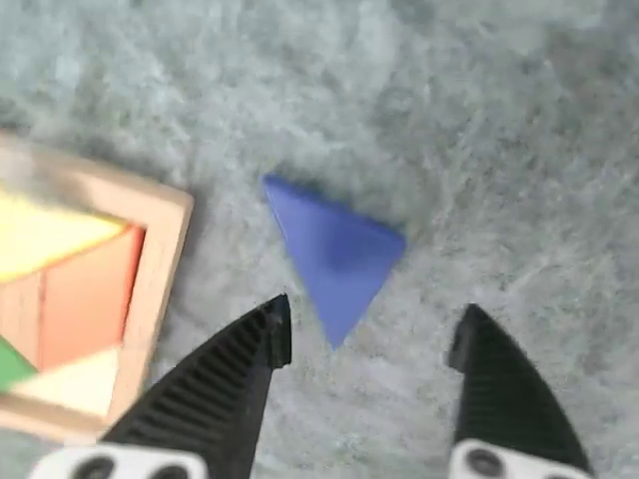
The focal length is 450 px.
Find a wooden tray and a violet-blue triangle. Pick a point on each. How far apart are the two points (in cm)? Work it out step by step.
Wooden tray: pixel (164, 240), depth ≈ 13.2 cm
Violet-blue triangle: pixel (333, 248), depth ≈ 13.7 cm
Difference across the image ≈ 5.0 cm
Depth difference = 13.7 - 13.2 = 0.5 cm
Straight-line distance = √(difference across the image² + depth difference²) = √(5.0² + 0.5²) = 5.0 cm
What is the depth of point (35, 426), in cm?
17.3
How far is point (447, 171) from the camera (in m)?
0.130
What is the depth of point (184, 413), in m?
0.084
